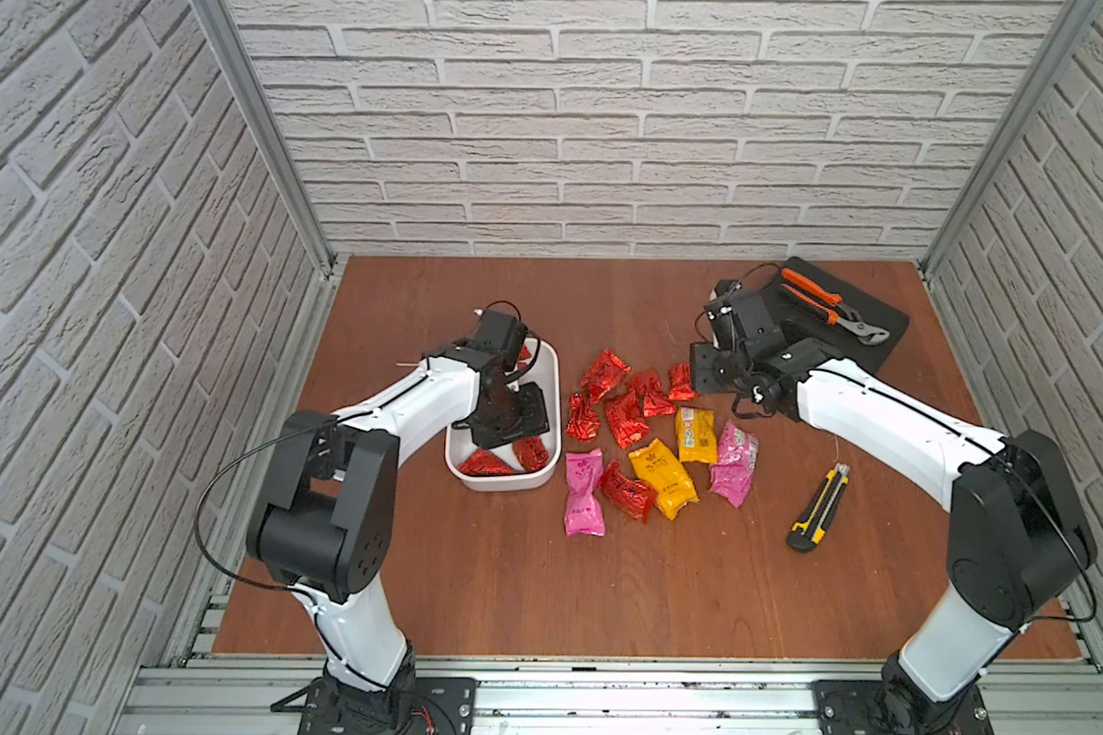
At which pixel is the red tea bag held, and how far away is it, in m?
(581, 424), 0.981 m
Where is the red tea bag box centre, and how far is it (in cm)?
(625, 413), 98.7 cm
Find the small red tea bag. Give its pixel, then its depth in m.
(637, 500), 0.892 m
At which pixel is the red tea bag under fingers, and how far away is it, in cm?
(647, 385), 102.1 cm
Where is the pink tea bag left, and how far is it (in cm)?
(584, 506), 87.4 cm
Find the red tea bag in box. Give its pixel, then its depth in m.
(605, 373), 1.036 m
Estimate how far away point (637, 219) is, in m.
1.20
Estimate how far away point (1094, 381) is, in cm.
86.2
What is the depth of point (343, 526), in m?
0.48
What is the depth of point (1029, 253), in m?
1.00
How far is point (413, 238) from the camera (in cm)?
123.9
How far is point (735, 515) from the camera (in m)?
0.92
